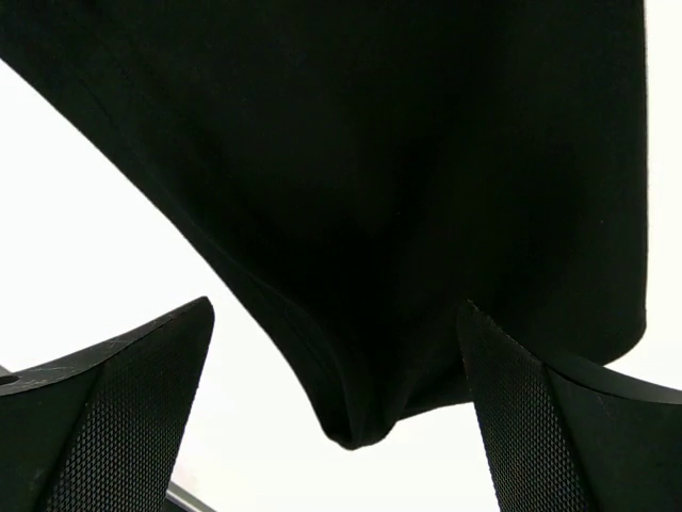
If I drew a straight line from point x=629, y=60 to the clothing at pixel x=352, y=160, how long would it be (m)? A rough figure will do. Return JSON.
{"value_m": 0.10}
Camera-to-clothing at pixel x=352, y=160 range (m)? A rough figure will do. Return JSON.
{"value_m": 0.16}
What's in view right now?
A piece of black fabric on a bright white surface, two dark textured gripper fingers, and a thin grey strip at the lower left.
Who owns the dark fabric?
Can't tell from the photo.
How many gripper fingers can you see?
Two gripper fingers are visible, one on each side at the bottom.
